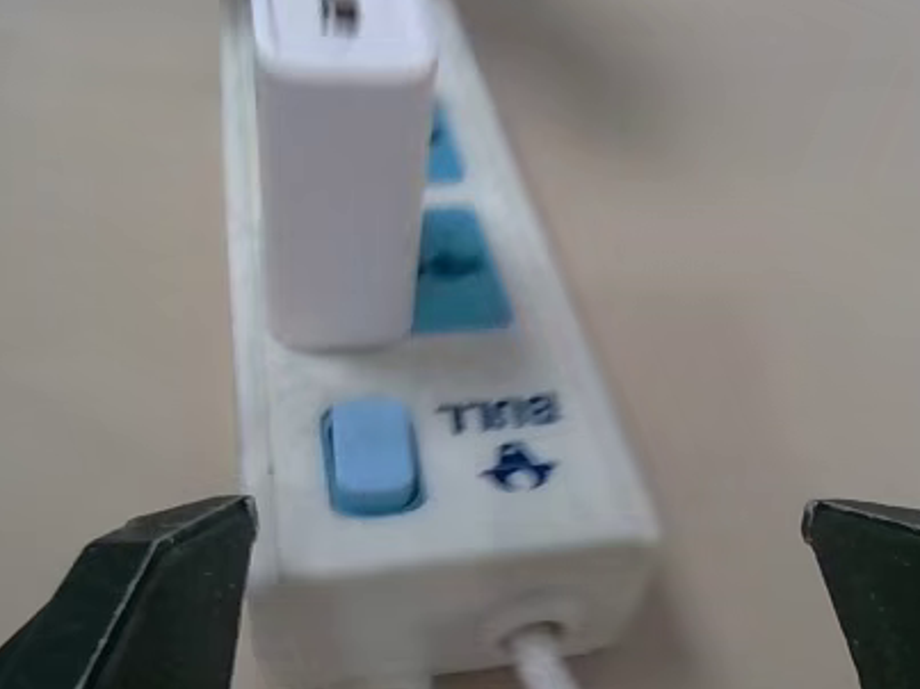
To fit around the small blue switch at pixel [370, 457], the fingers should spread 13 millimeters.
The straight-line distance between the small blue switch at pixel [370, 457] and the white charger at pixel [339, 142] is 43 millimeters.
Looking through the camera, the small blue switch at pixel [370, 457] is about 128 millimeters away.
